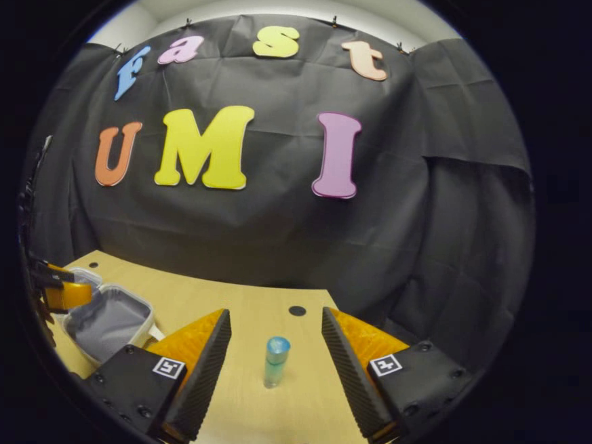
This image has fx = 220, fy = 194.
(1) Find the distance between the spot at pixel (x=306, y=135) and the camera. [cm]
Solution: I'd estimate 74.8 centimetres.
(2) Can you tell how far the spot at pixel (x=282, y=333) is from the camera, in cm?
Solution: 54.9 centimetres or so.
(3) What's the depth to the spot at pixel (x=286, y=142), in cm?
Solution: Maybe 74.4 centimetres.
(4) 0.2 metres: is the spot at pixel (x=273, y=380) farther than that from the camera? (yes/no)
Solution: Yes.
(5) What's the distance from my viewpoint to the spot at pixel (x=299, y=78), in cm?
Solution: It's roughly 72.0 centimetres from the lens.
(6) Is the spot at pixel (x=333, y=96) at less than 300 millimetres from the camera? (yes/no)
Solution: No.
